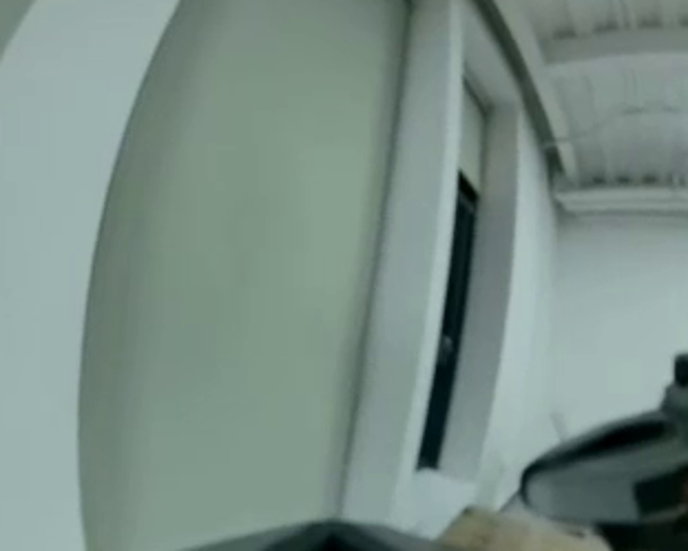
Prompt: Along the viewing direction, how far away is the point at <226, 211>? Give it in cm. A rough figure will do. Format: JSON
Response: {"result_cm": 72}

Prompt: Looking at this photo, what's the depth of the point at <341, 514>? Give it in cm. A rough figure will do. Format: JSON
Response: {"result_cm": 91}

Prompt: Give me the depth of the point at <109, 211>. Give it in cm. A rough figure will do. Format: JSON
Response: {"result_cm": 54}

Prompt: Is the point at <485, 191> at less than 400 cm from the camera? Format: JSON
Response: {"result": true}

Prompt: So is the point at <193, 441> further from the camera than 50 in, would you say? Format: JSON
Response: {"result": false}

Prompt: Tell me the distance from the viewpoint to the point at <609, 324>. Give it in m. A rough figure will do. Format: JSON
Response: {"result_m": 2.35}

